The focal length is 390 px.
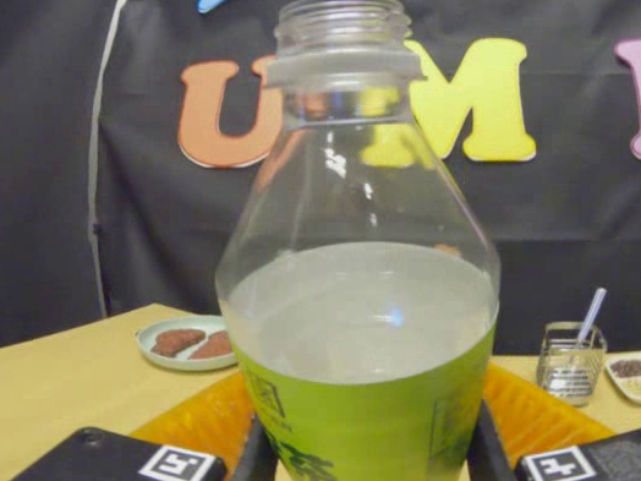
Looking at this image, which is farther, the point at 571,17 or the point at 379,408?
the point at 571,17

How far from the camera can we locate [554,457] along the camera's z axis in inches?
2.61

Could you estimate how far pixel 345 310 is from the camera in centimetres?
7.5

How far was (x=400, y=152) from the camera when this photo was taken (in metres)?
0.08

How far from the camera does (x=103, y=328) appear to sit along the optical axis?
674mm

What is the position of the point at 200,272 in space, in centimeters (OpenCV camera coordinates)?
(-27.9, 8.8, 87.9)

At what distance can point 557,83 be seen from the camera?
0.56m

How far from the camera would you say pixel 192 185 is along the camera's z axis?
33.77 inches

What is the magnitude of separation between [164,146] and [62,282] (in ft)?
1.74

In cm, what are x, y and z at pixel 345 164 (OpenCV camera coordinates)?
(0.5, -1.8, 7.9)

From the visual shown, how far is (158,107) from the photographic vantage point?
89.5cm

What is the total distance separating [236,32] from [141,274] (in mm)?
736

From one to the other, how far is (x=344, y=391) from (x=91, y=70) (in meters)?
1.23

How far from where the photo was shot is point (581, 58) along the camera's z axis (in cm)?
53.4

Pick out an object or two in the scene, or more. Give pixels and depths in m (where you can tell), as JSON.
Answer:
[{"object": "small plate", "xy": [186, 342], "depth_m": 0.634}, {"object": "bottle", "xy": [360, 290], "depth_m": 0.075}, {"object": "glass cup", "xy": [571, 361]}, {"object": "orange coaster", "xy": [549, 420], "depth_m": 0.087}]

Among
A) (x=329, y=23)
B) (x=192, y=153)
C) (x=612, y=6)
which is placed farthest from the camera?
(x=192, y=153)

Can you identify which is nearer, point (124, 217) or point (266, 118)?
point (266, 118)

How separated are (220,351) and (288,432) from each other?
1.826ft
